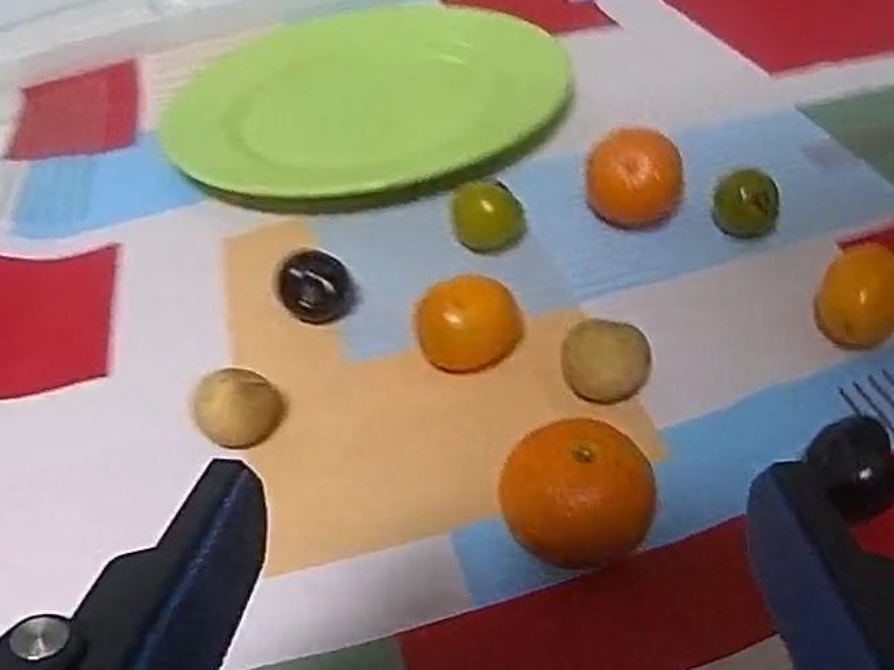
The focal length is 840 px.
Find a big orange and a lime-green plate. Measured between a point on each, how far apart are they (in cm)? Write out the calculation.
Big orange: at (579, 496), depth: about 20.2 cm
Lime-green plate: at (367, 102), depth: about 44.2 cm
Offset in the image plane: about 17.0 cm
Depth offset = 44.2 - 20.2 = 24.0 cm
Total distance = sqrt(offset in the image plane^2 + depth offset^2) = sqrt(17.0^2 + 24.0^2) = 29.4 cm
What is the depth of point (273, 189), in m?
0.35
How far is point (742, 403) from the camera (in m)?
0.26
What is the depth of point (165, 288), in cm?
33.0
